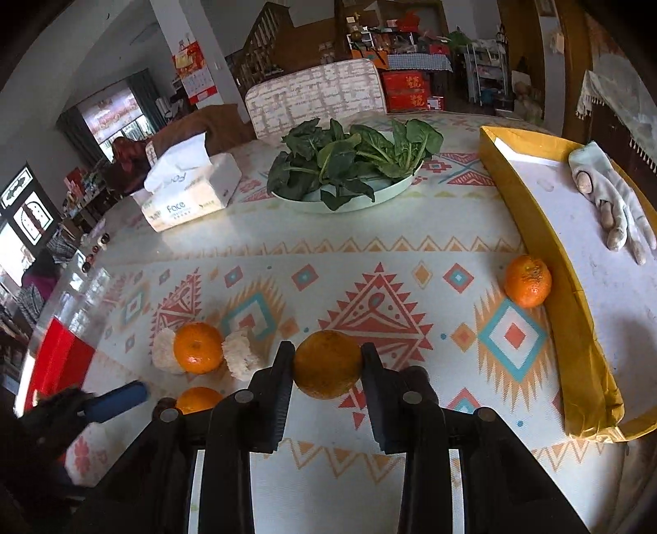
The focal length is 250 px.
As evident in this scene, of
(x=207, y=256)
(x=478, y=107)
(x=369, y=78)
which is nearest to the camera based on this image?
(x=207, y=256)

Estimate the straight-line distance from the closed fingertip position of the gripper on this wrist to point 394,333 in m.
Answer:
0.045

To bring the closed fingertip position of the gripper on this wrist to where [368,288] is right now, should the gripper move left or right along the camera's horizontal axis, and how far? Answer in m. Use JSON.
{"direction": "right", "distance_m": 0.029}

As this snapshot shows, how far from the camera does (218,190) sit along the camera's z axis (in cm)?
28.6

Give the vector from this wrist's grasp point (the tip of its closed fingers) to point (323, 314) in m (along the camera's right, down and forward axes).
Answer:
(-0.002, -0.016, 0.038)

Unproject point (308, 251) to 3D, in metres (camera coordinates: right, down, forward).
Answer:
(-0.013, -0.027, 0.210)

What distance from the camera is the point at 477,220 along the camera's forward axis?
0.596 ft

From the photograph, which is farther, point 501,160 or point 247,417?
point 501,160

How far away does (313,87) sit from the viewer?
0.562m

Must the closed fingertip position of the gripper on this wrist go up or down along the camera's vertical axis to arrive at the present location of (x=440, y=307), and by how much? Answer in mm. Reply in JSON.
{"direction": "up", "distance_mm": 22}

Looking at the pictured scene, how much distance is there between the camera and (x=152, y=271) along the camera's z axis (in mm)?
271

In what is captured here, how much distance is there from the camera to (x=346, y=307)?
0.166 m

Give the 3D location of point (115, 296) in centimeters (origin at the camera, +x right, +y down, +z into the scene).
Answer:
(-30.4, 1.8, 27.2)

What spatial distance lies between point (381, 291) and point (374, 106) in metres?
0.667

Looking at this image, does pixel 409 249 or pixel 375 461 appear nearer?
pixel 375 461

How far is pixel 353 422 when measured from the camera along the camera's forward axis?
0.120m

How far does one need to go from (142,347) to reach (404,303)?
0.787ft

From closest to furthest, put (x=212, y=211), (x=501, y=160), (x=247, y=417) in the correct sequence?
(x=247, y=417) < (x=501, y=160) < (x=212, y=211)

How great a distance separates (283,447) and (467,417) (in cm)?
10.0

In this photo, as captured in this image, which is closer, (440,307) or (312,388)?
(312,388)

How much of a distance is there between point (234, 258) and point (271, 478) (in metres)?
0.191

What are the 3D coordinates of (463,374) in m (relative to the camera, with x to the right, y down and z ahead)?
(0.077, 0.050, 0.118)

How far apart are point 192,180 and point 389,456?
34.7 cm

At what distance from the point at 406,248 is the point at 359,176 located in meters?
0.072

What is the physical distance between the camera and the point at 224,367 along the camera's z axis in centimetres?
16.2

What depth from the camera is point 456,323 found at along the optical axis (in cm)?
13.7

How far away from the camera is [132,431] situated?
14.0cm
